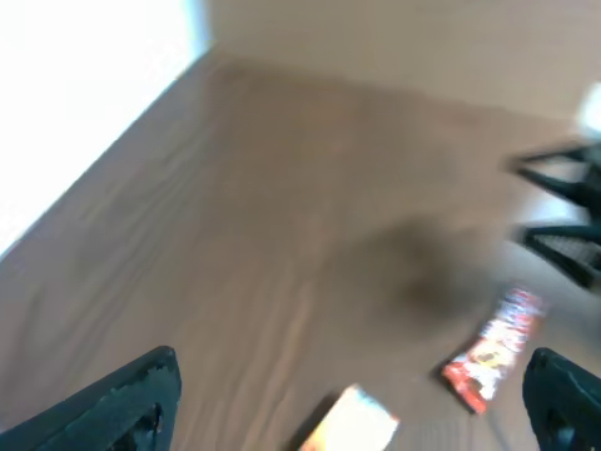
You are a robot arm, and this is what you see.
how far sideways is the red snack wrapper at (495, 351) from the tool tip
Answer in a sentence.
Answer:
The left/right gap between the gripper fingers and the red snack wrapper at (495, 351) measures 161 mm right.
how far sideways is the small orange box at (352, 425) from the tool tip
Answer in a sentence.
Answer:
The left/right gap between the gripper fingers and the small orange box at (352, 425) measures 4 mm right.
From the camera, how far is the red snack wrapper at (495, 351)? Answer in a sentence.
Answer:
The range from the camera to the red snack wrapper at (495, 351) is 444 mm.
The small orange box at (352, 425) relative to the end effector axis, up/down, as seen from the wrist camera? Answer in a sentence.
Answer:
Looking through the wrist camera, the vertical separation between the gripper's forward line and the small orange box at (352, 425) is 234 mm down.
